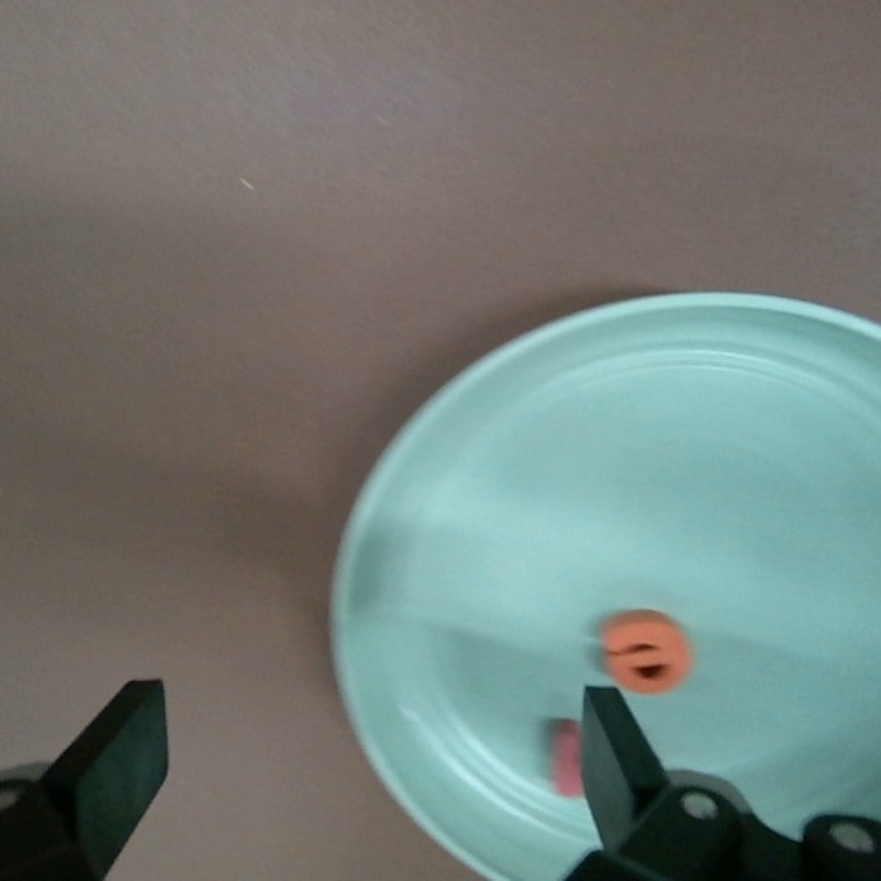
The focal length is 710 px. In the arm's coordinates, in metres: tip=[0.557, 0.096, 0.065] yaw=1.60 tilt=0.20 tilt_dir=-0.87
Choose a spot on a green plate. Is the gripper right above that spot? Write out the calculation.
Green plate: pixel (762, 468)
Where the gripper would land: (419, 591)
Error right in the picture ~ 0.098 m
Error up in the picture ~ 0.041 m
Picture right, in the arm's axes = (cos(yaw), sin(yaw)) = (cos(1.60), sin(1.60)) = (-0.029, 1.000)
Picture up, in the arm's axes = (-sin(yaw), cos(yaw)) = (-1.000, -0.029)
Move = error right * picture right + error up * picture up = 0.098 * (-0.029, 1.000) + 0.041 * (-1.000, -0.029) = (-0.044, 0.097) m
New position = tip + move = (0.557, 0.096) + (-0.044, 0.097) = (0.513, 0.193) m
Distance to move = sqrt((-0.044)**2 + 0.097**2) = 0.107 m
Lined up (within 0.02 m)? 0.107 >= 0.02, so no
